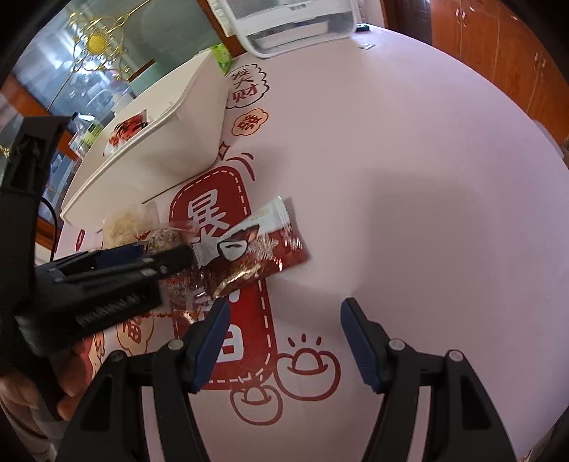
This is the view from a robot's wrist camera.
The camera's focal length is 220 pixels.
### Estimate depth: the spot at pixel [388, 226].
14.1 cm

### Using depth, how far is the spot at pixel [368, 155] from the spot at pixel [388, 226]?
7.0 cm

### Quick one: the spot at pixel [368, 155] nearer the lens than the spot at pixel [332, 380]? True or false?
false

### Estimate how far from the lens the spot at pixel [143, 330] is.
17.2 cm

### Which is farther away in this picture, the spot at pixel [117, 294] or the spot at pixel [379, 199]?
the spot at pixel [379, 199]

